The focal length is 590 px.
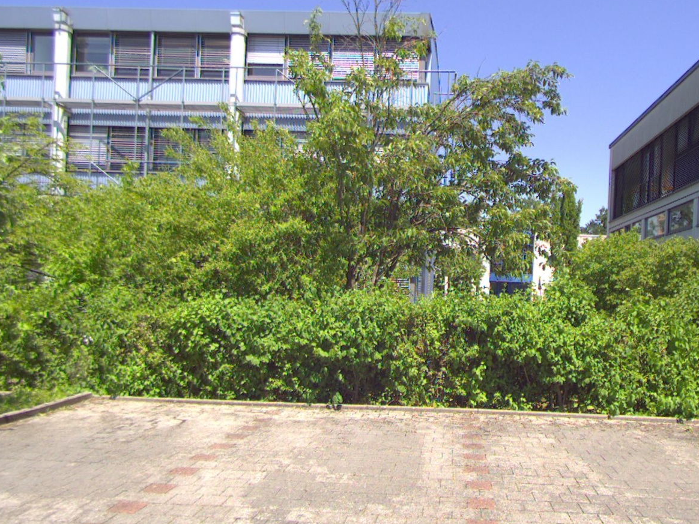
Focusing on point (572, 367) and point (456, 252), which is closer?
point (572, 367)

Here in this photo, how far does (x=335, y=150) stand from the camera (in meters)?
8.65

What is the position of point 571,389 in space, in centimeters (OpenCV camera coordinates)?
(282, 156, 722)

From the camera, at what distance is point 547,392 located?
7.49 m

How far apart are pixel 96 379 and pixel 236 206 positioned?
305cm

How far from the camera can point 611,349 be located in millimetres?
7255

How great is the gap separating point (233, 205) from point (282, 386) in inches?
135

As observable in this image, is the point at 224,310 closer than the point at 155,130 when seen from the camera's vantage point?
Yes

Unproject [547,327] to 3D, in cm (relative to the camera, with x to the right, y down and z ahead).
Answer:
(248, 78, 717)

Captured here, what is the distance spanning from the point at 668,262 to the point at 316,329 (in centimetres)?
1011

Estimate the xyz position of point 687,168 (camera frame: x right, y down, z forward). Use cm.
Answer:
(1213, -325, 2025)

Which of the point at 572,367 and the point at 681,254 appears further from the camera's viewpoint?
the point at 681,254

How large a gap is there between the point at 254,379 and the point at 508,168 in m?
6.23

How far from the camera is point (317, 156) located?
9.75 m

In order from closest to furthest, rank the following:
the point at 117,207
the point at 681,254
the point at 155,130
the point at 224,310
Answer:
the point at 224,310
the point at 155,130
the point at 117,207
the point at 681,254

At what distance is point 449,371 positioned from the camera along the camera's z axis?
7.70 m

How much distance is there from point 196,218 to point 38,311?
239 centimetres

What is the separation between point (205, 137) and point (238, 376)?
3382mm

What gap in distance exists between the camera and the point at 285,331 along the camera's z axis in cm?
763

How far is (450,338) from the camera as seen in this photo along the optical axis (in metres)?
7.51

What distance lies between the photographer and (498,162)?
35.9ft

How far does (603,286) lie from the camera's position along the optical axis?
19240 millimetres

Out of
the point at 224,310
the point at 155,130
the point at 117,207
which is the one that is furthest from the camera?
the point at 117,207
